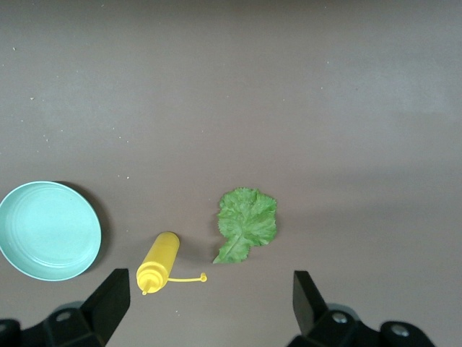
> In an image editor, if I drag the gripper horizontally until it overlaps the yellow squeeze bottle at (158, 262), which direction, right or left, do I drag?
left
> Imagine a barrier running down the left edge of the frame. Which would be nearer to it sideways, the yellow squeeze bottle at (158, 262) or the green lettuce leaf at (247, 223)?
the yellow squeeze bottle
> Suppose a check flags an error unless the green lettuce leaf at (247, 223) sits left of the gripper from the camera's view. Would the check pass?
no
